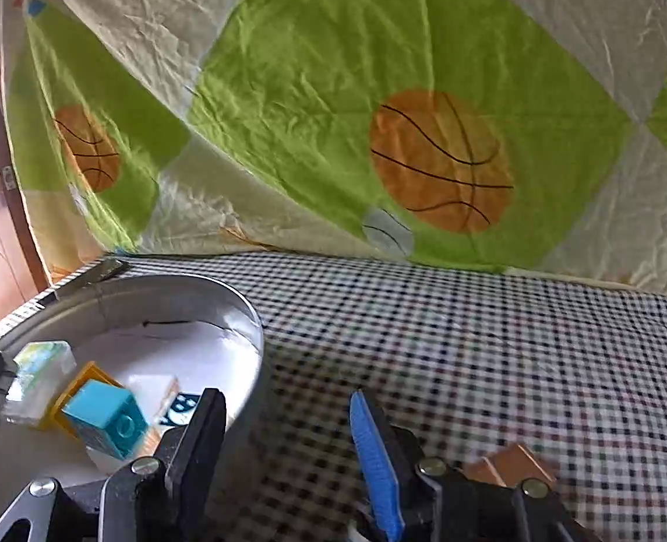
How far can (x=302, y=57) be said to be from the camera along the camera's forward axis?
335mm

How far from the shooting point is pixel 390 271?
1.402 feet

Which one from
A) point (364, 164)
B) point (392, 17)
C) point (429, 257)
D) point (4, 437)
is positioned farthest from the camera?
point (429, 257)

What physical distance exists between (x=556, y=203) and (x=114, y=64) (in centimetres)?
61.1

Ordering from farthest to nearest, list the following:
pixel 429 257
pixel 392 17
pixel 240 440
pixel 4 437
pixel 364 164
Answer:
pixel 429 257 > pixel 364 164 > pixel 392 17 > pixel 4 437 > pixel 240 440

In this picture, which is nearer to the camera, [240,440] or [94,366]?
[240,440]

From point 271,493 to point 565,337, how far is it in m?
0.295

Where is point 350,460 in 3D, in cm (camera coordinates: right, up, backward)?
(1.4, -11.6, -20.0)

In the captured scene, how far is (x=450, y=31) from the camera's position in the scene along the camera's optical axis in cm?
28.6

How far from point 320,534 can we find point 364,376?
0.134 meters

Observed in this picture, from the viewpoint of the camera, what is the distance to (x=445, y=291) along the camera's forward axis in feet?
1.236

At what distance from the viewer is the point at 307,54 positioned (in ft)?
1.089

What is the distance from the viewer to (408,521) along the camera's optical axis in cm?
6.0

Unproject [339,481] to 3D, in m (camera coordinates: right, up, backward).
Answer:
(0.007, -0.123, -0.186)

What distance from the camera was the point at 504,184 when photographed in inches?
13.71

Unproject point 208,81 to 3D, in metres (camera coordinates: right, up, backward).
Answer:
(-0.141, 0.232, -0.370)

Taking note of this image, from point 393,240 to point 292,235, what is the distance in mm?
133

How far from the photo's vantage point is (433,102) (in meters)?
0.327

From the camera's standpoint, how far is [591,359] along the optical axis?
0.260 m

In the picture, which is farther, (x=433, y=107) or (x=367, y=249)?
(x=367, y=249)

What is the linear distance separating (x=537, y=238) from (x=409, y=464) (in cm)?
37.5

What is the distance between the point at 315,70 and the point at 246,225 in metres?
0.229

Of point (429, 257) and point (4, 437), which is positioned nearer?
point (4, 437)
